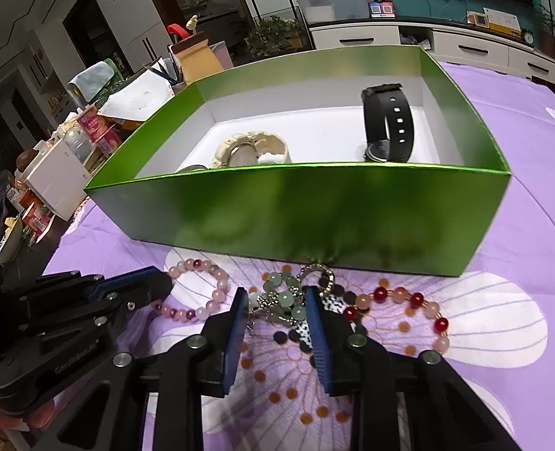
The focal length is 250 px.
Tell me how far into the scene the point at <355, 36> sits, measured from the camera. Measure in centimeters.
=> 124.3 cm
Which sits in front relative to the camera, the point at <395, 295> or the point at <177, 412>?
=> The point at <177, 412>
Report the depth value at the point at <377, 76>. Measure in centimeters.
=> 21.0 cm
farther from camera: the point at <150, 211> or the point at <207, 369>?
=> The point at <150, 211>
